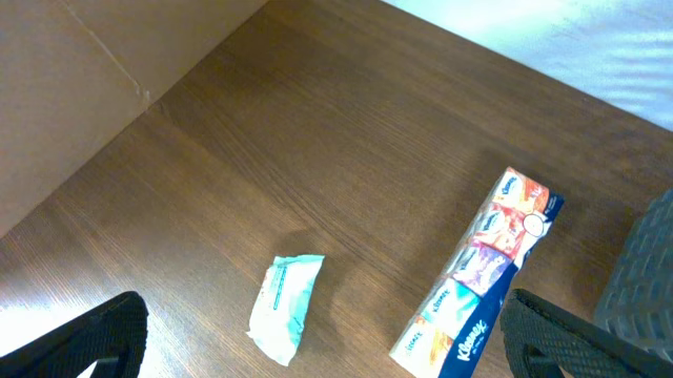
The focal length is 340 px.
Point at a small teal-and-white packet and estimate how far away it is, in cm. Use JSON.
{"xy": [286, 306], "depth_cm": 38.8}
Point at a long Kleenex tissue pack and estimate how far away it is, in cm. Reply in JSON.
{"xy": [478, 278], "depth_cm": 36.7}
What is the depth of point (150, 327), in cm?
8.3
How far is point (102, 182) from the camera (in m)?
0.525
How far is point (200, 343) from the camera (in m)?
0.420
